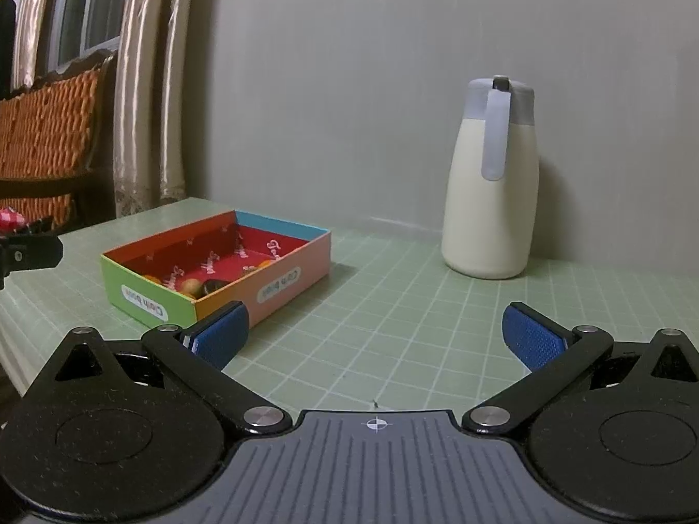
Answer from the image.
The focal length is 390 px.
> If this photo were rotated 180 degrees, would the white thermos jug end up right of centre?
No
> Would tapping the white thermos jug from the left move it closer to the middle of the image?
No
